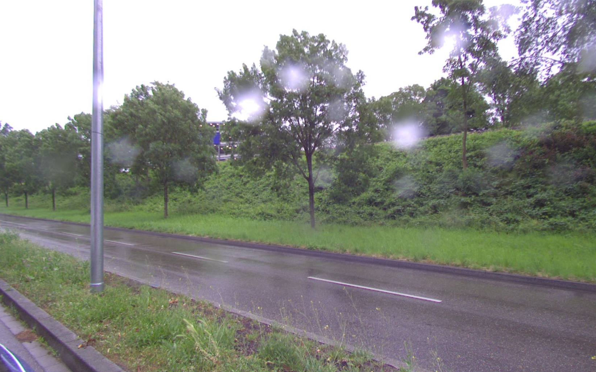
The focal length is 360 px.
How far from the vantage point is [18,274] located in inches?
250

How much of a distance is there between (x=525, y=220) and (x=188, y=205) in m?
28.7

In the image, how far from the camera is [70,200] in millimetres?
59187

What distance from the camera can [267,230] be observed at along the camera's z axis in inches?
705

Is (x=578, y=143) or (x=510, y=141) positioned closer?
(x=578, y=143)

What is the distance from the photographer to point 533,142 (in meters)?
19.1

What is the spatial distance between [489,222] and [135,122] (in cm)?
2300

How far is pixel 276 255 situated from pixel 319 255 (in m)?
1.45

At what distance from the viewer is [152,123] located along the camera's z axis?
2558 cm

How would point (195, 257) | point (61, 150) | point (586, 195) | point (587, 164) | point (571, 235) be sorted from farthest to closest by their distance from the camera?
1. point (61, 150)
2. point (587, 164)
3. point (586, 195)
4. point (571, 235)
5. point (195, 257)

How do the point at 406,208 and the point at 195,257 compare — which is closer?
the point at 195,257

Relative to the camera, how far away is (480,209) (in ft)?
53.1

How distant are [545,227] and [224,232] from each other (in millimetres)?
13336

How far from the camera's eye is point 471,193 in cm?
1772

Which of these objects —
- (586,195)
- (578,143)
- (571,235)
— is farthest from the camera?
(578,143)

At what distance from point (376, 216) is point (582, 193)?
9.02 m

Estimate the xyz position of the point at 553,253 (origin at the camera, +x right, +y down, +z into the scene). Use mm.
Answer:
(6789, 1753, 9345)

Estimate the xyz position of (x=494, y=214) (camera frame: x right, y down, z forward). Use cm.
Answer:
(875, 125, 1578)

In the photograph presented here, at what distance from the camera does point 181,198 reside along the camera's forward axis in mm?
37671

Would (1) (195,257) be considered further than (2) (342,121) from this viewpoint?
No

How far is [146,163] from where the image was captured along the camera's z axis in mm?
26605

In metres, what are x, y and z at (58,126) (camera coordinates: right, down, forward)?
(-22.77, -5.53, 35.45)

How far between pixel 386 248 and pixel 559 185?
10903 millimetres
